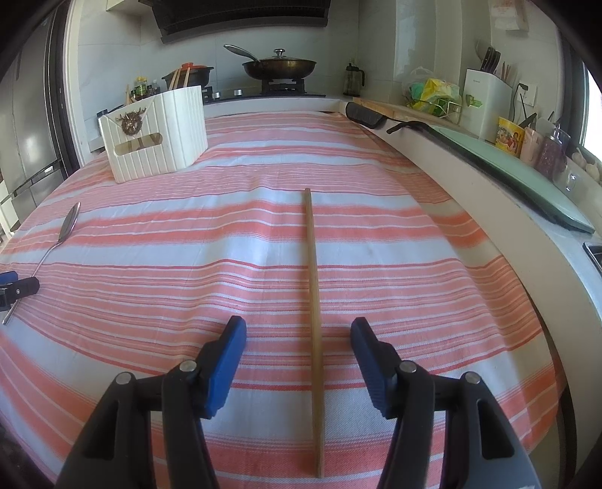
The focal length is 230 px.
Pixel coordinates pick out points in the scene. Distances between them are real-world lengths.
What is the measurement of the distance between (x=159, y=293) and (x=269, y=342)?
0.083m

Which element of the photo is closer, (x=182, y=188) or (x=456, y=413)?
(x=456, y=413)

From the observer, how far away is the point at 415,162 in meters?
0.286

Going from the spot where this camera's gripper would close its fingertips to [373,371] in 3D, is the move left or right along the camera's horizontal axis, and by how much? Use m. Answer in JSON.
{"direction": "right", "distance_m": 0.028}

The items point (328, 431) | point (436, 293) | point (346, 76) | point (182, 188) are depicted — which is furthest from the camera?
point (346, 76)

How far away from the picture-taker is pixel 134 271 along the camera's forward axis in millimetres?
148

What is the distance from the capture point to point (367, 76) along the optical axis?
81.3 cm

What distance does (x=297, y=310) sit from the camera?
12.9cm

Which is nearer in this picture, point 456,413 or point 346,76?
point 456,413

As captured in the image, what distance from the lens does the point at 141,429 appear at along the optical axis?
45 millimetres

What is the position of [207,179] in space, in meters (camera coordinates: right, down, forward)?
(-0.111, -0.099, 0.259)

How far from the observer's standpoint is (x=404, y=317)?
4.84 inches

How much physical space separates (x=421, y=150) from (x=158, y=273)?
340 millimetres

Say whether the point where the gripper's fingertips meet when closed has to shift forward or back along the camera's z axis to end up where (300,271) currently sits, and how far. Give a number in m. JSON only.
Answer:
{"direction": "forward", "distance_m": 0.022}

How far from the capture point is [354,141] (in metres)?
0.388

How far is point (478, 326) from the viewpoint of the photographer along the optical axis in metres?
0.110

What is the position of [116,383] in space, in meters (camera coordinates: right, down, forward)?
(-0.065, 0.044, 0.055)

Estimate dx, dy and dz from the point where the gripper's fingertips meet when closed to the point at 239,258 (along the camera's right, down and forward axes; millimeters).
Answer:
(-41, -37, 27)

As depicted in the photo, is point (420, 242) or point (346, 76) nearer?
point (420, 242)

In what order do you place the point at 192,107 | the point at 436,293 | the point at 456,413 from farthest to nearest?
1. the point at 192,107
2. the point at 436,293
3. the point at 456,413

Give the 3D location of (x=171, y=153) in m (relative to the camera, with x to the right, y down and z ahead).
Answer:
(-0.180, -0.152, 0.269)

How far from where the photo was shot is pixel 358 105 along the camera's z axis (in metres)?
0.477

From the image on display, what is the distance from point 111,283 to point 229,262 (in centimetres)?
10.2

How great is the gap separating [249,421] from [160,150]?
0.339m

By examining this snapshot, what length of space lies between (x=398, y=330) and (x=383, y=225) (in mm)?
100

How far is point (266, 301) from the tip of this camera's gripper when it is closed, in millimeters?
23

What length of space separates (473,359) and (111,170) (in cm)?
59.2
